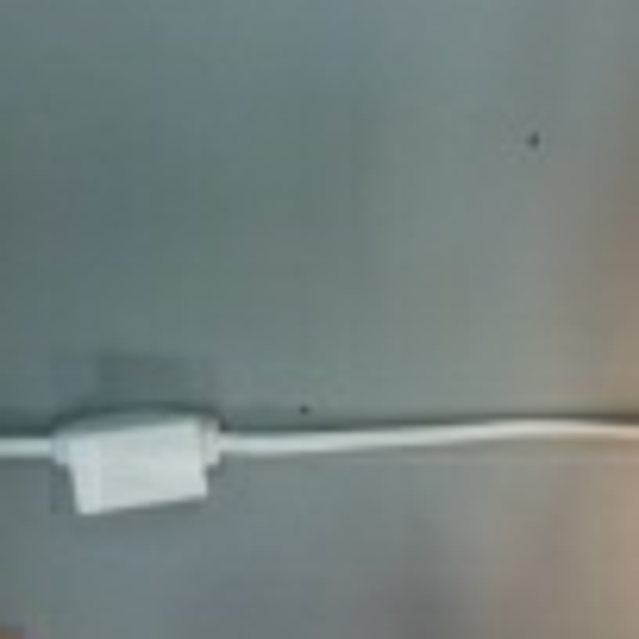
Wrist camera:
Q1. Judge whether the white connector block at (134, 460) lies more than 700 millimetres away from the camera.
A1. no

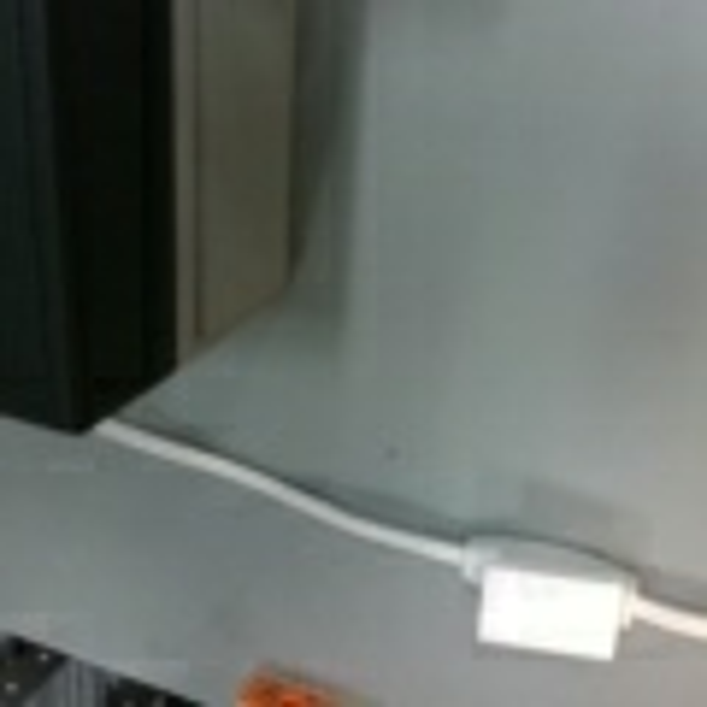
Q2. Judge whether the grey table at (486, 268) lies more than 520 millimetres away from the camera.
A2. no

